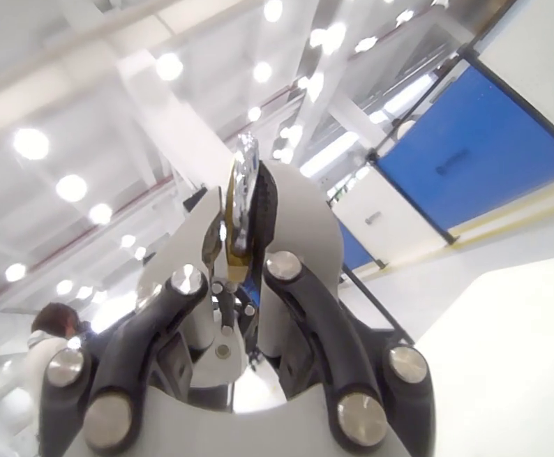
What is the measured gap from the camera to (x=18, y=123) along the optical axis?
1852 millimetres

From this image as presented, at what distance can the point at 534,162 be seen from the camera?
2325 millimetres

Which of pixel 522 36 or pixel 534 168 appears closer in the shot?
pixel 522 36

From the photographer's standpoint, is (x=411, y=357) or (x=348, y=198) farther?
(x=348, y=198)

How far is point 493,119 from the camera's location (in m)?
2.321

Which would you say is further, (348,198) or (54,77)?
(348,198)

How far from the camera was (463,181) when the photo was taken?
2880 mm

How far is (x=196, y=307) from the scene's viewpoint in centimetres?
9.0

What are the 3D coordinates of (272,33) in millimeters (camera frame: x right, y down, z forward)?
(-53, -2042, 3329)

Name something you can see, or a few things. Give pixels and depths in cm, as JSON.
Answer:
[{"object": "lock", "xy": [240, 188], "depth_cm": 11.2}]

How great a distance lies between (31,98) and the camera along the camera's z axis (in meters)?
1.883

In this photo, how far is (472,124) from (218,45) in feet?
7.396

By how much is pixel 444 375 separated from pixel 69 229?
14.571 ft

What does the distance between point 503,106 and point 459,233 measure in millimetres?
1430

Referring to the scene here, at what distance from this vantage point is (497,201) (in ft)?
9.112

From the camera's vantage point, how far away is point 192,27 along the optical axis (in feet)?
7.196

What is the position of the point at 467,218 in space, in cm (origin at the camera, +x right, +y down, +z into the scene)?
(169.5, -9.2, 313.5)

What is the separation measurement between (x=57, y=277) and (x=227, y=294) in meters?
5.339
